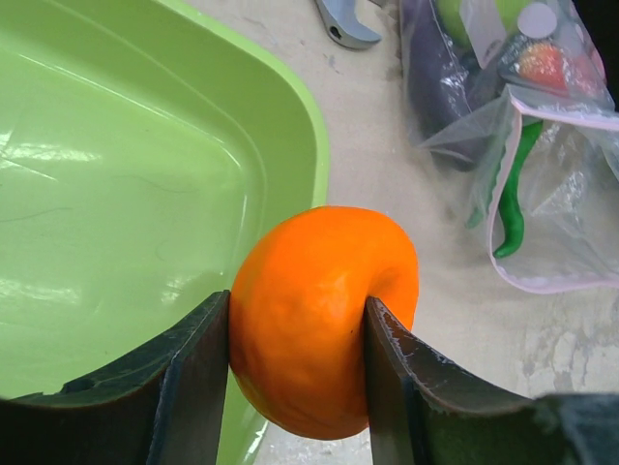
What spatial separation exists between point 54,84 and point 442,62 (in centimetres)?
28.0

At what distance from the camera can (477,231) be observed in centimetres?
34.2

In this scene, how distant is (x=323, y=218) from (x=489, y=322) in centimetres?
28.1

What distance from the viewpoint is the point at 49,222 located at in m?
0.25

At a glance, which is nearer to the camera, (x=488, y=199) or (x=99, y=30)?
(x=99, y=30)

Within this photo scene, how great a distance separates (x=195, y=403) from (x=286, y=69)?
19.9 centimetres

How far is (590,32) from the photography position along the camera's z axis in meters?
0.45

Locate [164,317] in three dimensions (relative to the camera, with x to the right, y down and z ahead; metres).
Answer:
(-0.091, 0.053, 0.264)

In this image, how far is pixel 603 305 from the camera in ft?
1.38

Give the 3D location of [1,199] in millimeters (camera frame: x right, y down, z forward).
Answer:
(-178, -19, 244)

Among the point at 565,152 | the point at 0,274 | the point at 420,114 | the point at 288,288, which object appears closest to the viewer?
the point at 288,288

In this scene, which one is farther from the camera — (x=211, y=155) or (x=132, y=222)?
(x=211, y=155)

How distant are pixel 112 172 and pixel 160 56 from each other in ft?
0.26

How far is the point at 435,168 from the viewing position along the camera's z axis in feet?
1.21

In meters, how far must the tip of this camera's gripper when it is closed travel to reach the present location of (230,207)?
0.16

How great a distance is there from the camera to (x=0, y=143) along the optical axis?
24.9 cm

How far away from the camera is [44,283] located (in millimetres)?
244

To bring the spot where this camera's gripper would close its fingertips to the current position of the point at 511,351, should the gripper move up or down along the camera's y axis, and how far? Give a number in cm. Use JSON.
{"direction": "down", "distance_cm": 8.0}

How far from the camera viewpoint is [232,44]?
0.23m

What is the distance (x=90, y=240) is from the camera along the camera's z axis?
257mm

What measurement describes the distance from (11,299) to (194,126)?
0.499 feet

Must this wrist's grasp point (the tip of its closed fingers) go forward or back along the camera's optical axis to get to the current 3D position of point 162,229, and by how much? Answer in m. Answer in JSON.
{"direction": "forward", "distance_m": 0.125}

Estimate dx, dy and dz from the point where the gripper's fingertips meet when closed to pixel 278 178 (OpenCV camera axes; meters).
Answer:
(-0.017, -0.061, 0.129)

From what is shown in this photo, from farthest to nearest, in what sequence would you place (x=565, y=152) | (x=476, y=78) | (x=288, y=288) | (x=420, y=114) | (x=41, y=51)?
(x=565, y=152)
(x=420, y=114)
(x=476, y=78)
(x=41, y=51)
(x=288, y=288)

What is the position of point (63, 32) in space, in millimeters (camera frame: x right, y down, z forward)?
(-148, -120, 252)

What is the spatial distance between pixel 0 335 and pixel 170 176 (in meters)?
0.13
